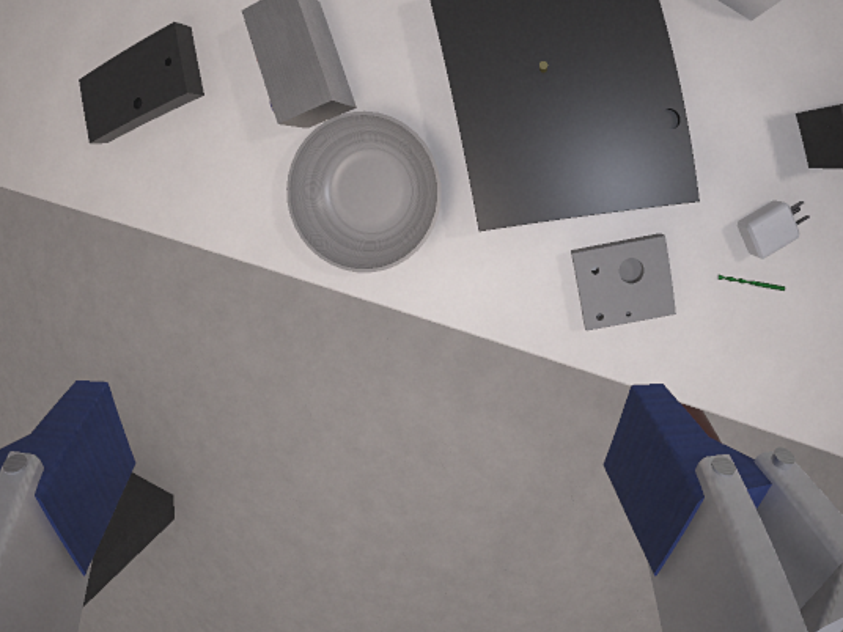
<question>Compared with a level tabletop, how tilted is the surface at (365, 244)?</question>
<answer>37°.</answer>
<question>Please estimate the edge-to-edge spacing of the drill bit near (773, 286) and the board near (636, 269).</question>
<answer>4.4 centimetres.</answer>
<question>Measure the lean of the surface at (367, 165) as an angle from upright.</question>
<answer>90°.</answer>
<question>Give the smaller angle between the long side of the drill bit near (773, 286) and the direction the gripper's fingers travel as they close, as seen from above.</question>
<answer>2°.</answer>
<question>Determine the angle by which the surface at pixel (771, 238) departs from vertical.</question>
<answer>90°.</answer>
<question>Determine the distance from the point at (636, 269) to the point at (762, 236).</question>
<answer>10.9 centimetres.</answer>
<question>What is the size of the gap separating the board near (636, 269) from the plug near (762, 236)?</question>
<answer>6.8 centimetres.</answer>
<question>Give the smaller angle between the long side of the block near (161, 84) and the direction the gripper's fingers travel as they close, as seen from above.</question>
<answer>14°.</answer>
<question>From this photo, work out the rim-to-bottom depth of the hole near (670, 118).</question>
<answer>0.7 centimetres.</answer>
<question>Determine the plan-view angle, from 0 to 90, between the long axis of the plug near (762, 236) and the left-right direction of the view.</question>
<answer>32°.</answer>
